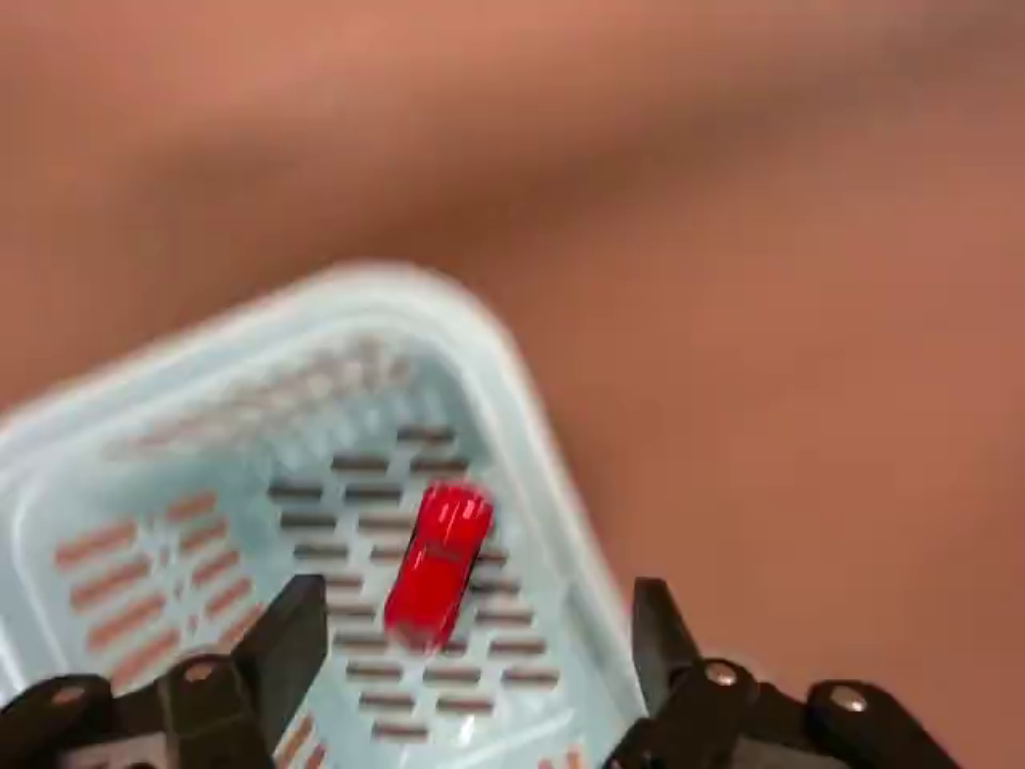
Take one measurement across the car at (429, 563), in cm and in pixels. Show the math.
Physical size ≈ 4.3 cm
Endpoints: (404, 554), (470, 578)
Size in pixels = √((470 - 404)² + (578 - 554)²) = 70 px
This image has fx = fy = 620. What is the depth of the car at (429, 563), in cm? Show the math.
Depth = focal length × physical size / size in pixels = 620 × 4.3 / 70 = 38.1 cm
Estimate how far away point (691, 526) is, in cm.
41.2
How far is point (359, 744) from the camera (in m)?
0.408
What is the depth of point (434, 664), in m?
0.411
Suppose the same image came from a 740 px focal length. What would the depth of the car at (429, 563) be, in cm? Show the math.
Depth = focal length × physical size / size in pixels = 740 × 4.3 / 70 = 45.5 cm
